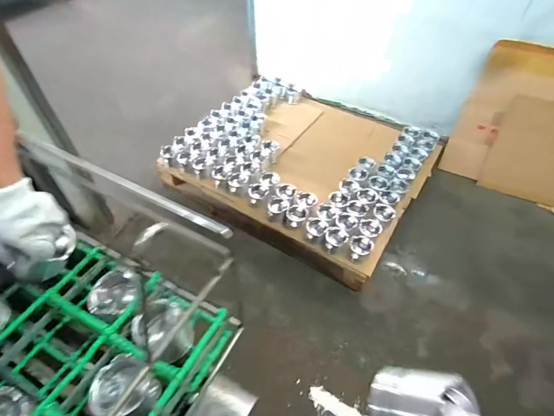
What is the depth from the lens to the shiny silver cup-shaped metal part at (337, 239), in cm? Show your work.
Edges: (334, 226), (334, 252)
Physical size parallel to the image plane ~ 11.1 cm
Size in pixels = 252 - 226 = 26 px
Focal length ~ 340 px
Distance from the camera = focal length * physical size / size in pixels = 340 * 11.1 / 26 = 145.2 cm
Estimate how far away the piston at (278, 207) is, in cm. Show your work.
Edges: (275, 195), (275, 220)
Physical size parallel to the image plane ~ 11.4 cm
Size in pixels = 220 - 195 = 25 px
Distance from the camera = focal length * physical size / size in pixels = 340 * 11.4 / 25 = 155.0 cm
